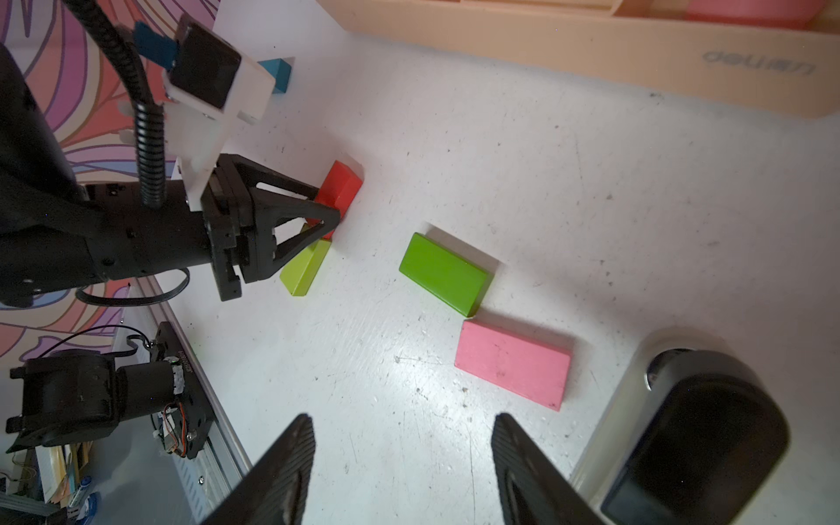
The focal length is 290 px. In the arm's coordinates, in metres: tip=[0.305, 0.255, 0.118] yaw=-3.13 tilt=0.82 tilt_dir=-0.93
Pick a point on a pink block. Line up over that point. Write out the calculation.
Pink block: pixel (513, 363)
Going straight down, the gripper lands at: (493, 378)
Error right in the picture ≈ 0.012 m
Error up in the picture ≈ 0.009 m
Picture right, in the arm's axes = (cos(yaw), sin(yaw)) = (cos(-3.13), sin(-3.13)) = (-1.000, -0.012)
Picture up, in the arm's axes = (-sin(yaw), cos(yaw)) = (0.012, -1.000)
Move = error right × picture right + error up × picture up = 0.012 × (-1.000, -0.012) + 0.009 × (0.012, -1.000) = (-0.012, -0.009) m
Goal = tip + move = (0.305, 0.255) + (-0.012, -0.009) = (0.293, 0.246) m
Distance to move = √((-0.012)² + (-0.009)²) = 0.015 m
Lined up already (within 0.02 m)? 0.015 < 0.02, so yes
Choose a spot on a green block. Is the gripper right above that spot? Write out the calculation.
Green block: pixel (442, 272)
Going straight down, the gripper lands at: (493, 378)
Error right in the picture ≈ -0.030 m
Error up in the picture ≈ 0.060 m
Picture right, in the arm's axes = (cos(yaw), sin(yaw)) = (cos(-3.13), sin(-3.13)) = (-1.000, -0.012)
Picture up, in the arm's axes = (-sin(yaw), cos(yaw)) = (0.012, -1.000)
Move = error right × picture right + error up × picture up = -0.030 × (-1.000, -0.012) + 0.060 × (0.012, -1.000) = (0.031, -0.060) m
Goal = tip + move = (0.305, 0.255) + (0.031, -0.060) = (0.336, 0.195) m
Distance to move = √(0.031² + (-0.060)²) = 0.068 m
Lined up (within 0.02 m)? 0.068 ≥ 0.02, so no
